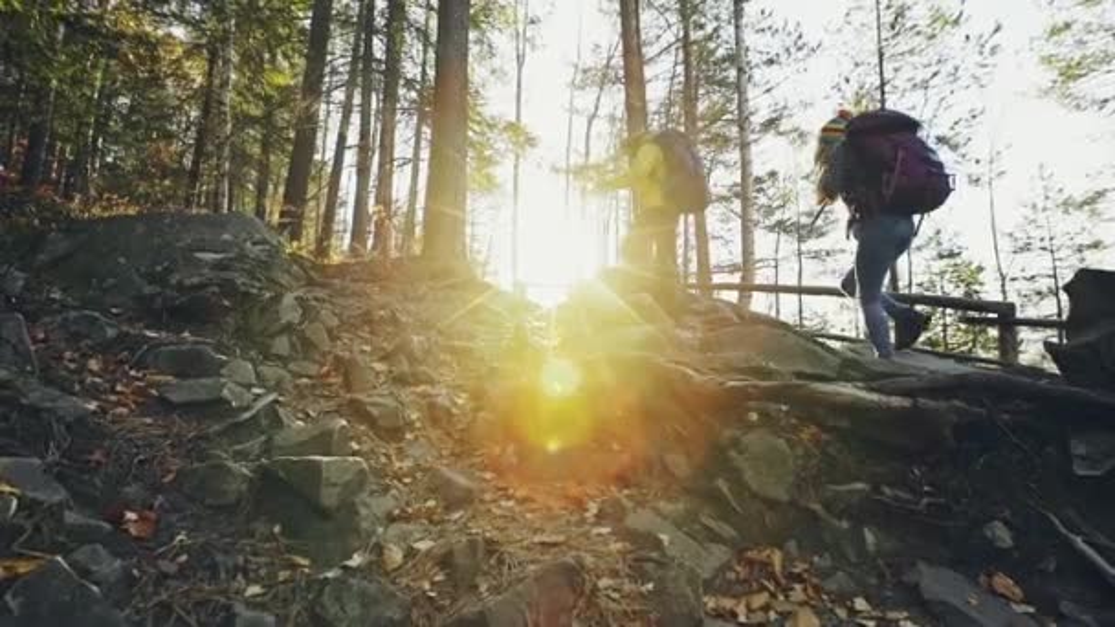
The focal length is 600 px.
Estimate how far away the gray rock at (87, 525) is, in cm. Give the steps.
Opposite edges: (61, 512), (112, 532)
Actual size ~ 25.5 cm
Size in the image = sqrt((112 - 61)**2 + (532 - 512)**2) = 55 px
Depth = focal length * actual size / size in the image = 600 * 25.5 / 55 = 278.2 cm
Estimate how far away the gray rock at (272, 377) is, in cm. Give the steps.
Opposite edges: (256, 372), (293, 381)
Actual size ~ 29.7 cm
Size in the image = sqrt((293 - 256)**2 + (381 - 372)**2) = 38 px
Depth = focal length * actual size / size in the image = 600 * 29.7 / 38 = 468.9 cm
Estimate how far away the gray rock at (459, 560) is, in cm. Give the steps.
Opposite edges: (462, 537), (462, 591)
Actual size ~ 27.8 cm
Size in the image = 591 - 537 = 54 px
Depth = focal length * actual size / size in the image = 600 * 27.8 / 54 = 308.9 cm
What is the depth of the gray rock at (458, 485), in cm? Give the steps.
Opposite edges: (434, 488), (479, 488)
Actual size ~ 28.3 cm
Size in the image = 479 - 434 = 45 px
Depth = focal length * actual size / size in the image = 600 * 28.3 / 45 = 377.3 cm
